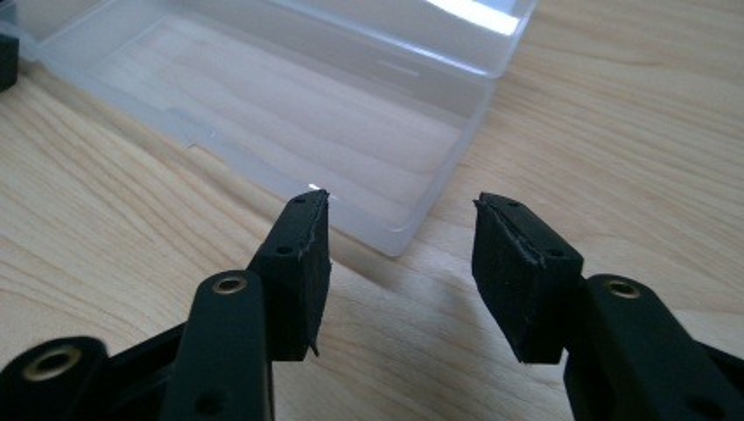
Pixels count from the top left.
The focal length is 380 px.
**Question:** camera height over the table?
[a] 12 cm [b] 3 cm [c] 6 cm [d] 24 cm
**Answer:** a

